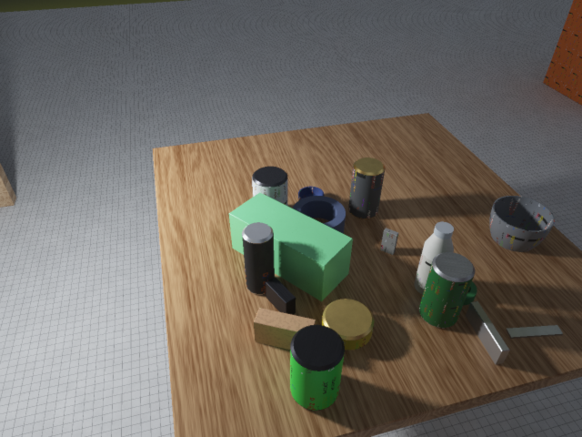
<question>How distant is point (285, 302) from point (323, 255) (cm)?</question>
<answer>10.2</answer>
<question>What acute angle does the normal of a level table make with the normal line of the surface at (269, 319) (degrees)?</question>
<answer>0</answer>
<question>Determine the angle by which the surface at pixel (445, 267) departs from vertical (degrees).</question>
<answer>90</answer>
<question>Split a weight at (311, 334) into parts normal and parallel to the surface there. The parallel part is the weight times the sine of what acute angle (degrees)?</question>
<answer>0</answer>
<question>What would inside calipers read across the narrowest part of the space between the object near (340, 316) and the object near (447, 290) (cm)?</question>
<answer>9.2</answer>
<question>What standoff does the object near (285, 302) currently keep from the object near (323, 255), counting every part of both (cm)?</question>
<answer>3.6</answer>
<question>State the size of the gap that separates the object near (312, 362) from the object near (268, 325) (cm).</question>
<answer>2.2</answer>
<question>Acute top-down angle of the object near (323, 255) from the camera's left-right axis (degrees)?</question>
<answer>39</answer>
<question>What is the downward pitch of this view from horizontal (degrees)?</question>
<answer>39</answer>
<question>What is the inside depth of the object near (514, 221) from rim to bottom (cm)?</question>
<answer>6.5</answer>
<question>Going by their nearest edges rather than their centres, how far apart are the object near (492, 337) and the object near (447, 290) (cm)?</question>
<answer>1.4</answer>
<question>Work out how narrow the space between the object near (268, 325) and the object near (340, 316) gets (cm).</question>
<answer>1.6</answer>
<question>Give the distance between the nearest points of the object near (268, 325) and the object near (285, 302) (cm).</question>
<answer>2.8</answer>
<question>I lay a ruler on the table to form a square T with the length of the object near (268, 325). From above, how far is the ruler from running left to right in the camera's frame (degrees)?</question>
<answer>75</answer>
